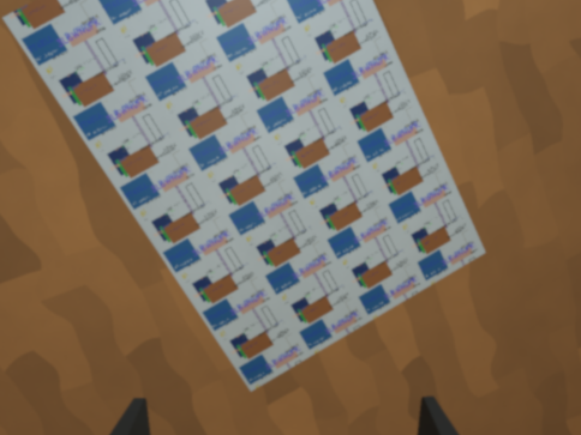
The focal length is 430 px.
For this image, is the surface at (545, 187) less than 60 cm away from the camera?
yes
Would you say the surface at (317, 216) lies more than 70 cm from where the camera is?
no
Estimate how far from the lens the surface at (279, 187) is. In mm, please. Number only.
303
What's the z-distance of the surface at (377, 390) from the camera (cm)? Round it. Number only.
35
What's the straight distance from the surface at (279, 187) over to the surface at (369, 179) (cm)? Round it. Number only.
7
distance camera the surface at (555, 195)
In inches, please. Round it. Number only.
13
